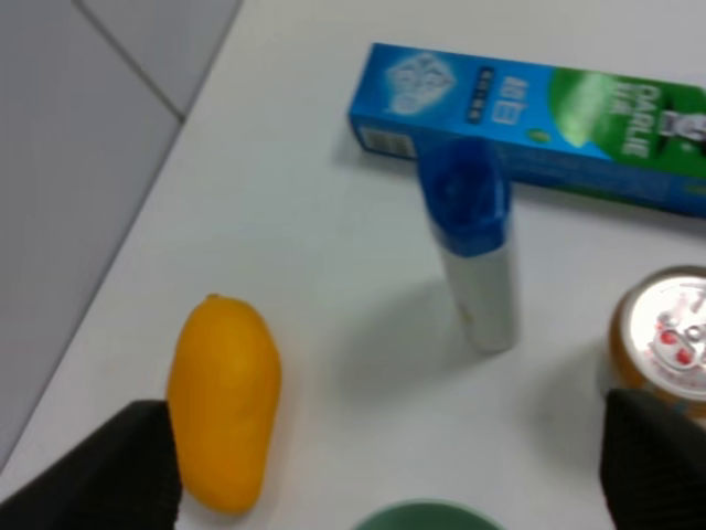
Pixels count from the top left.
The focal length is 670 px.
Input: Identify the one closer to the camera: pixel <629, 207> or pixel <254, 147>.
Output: Pixel <629, 207>
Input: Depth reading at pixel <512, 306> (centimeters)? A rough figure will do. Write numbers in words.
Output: Thirty-six centimetres
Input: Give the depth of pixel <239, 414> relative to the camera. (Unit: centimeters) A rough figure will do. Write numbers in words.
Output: Thirty-nine centimetres
